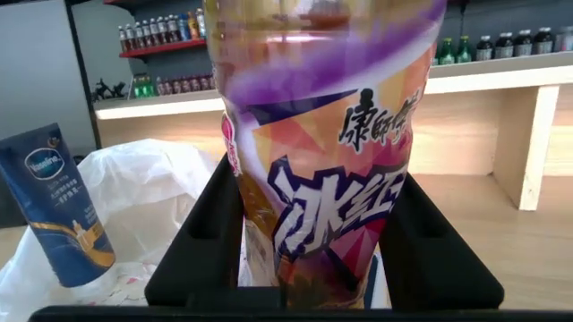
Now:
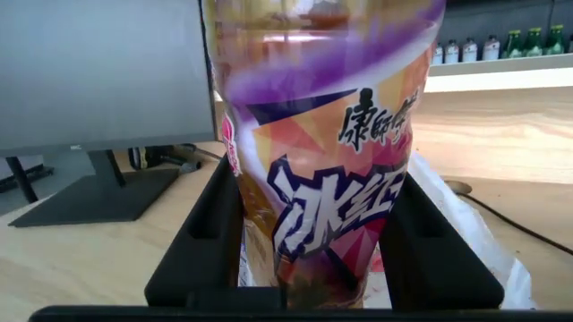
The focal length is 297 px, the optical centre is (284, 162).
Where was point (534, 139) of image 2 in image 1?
hidden
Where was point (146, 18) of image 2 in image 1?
[46, 55]
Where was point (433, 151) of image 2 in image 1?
hidden
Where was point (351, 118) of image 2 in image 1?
on the gripper
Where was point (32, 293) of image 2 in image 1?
out of view
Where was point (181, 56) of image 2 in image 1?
[77, 86]
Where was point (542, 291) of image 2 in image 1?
hidden
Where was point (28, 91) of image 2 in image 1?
out of view
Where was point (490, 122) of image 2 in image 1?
hidden
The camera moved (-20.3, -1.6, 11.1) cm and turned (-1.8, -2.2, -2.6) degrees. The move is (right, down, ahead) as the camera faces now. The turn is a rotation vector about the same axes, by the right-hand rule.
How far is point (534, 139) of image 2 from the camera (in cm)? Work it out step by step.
In image 1: hidden, so can't triangulate
Depth by eye ~ 39.9 cm
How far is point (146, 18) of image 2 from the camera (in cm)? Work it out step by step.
In image 1: (46, 55)
Lens distortion: small
Without the rotation = (46, 55) rotated by (1.8, 2.2, 2.6) degrees = (67, 37)
Shift in x = 67 - 146 = -79 px
Pixels from centre = 67 - 284 = -217 px
Depth = (focal length * move right - pixels from centre * move ahead) / shift = (297 * (-20.3) - (-217) * 11.1) / (-79) = (-6029.1 - (-2408.7)) / (-79) = -3620.4 / (-79) = 45.8 cm
